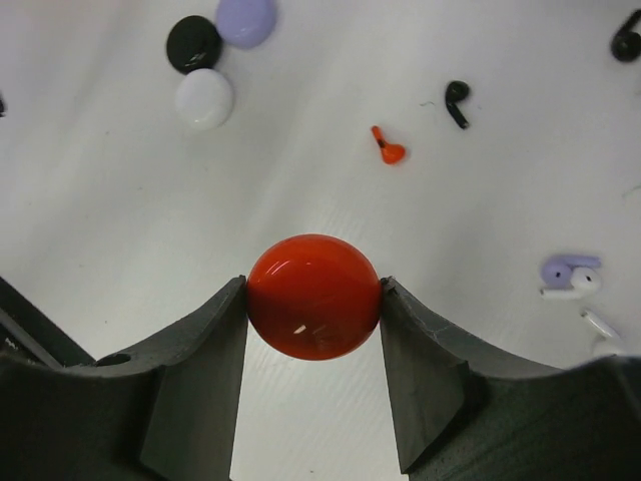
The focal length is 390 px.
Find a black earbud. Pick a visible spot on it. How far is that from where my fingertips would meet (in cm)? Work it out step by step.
Where the fingertips would meet: pixel (315, 286), depth ≈ 14.9 cm
Black earbud: pixel (457, 90), depth ≈ 25.7 cm
Forward = object depth - fingertip depth = 25.7 - 14.9 = 10.8 cm
Right of the fingertips ≈ 9.2 cm
Down from the fingertips ≈ -11.7 cm
Distance = sqrt(forward^2 + right^2 + down^2) = sqrt(10.8^2 + 9.2^2 + (-11.7)^2) = 18.4 cm
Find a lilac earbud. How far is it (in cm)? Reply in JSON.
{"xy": [557, 270], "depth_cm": 22.7}
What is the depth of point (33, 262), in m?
0.368
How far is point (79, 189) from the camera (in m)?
0.359
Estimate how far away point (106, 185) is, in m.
0.350
